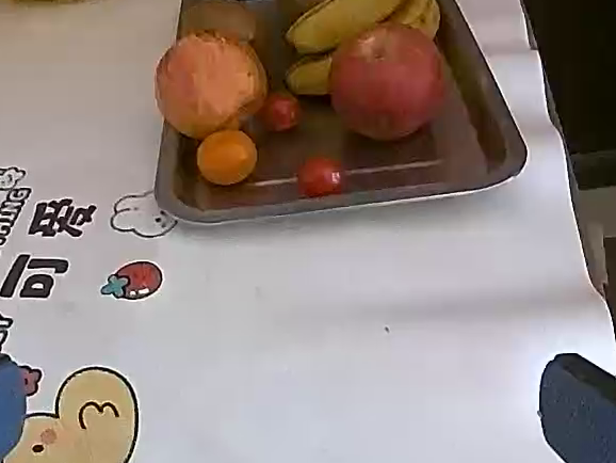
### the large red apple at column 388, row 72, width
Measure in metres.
roughly 0.064 m

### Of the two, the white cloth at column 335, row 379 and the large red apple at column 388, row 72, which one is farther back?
Farther: the large red apple

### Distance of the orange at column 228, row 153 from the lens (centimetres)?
43.7 cm.

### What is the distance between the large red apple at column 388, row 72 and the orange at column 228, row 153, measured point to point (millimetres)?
I get 98 mm.

